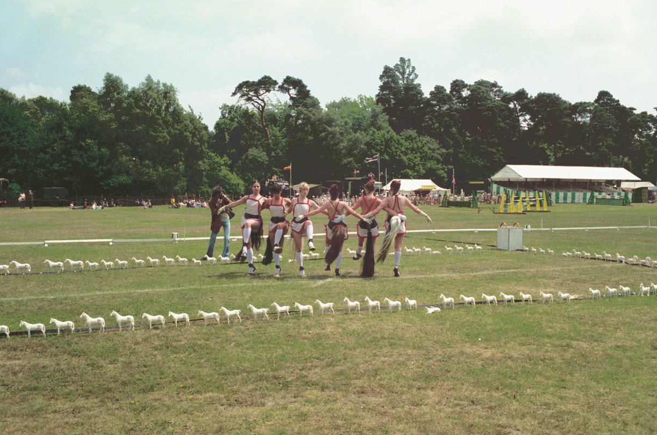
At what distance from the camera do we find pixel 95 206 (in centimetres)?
6160

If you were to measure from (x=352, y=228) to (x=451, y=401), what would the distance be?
84.3 feet

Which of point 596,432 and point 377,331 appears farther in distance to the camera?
point 377,331

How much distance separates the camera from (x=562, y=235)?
26937 mm

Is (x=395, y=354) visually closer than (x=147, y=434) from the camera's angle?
No

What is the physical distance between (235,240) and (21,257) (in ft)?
26.5

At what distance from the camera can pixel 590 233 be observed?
1108 inches

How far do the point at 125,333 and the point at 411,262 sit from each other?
400 inches

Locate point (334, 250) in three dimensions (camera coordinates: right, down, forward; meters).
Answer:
(0.17, 0.88, 14.79)

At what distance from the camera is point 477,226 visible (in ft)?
108

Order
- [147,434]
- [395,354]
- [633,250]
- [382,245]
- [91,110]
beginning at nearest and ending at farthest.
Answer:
[147,434]
[395,354]
[382,245]
[633,250]
[91,110]

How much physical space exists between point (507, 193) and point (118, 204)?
173 ft

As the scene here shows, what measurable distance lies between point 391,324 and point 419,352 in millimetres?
1597

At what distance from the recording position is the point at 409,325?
9.55 metres

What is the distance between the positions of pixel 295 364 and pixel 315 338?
1.26 metres

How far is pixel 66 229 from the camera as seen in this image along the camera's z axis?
3191cm

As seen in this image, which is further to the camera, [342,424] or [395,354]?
[395,354]

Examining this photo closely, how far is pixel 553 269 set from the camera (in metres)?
16.1

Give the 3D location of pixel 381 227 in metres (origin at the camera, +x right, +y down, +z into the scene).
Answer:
(3.15, 0.59, 32.91)

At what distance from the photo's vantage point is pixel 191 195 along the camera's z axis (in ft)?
262

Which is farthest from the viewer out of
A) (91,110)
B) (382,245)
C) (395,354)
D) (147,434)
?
(91,110)

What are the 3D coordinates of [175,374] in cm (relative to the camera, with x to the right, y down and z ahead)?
(-198, 202, 718)

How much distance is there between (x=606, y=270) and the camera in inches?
624
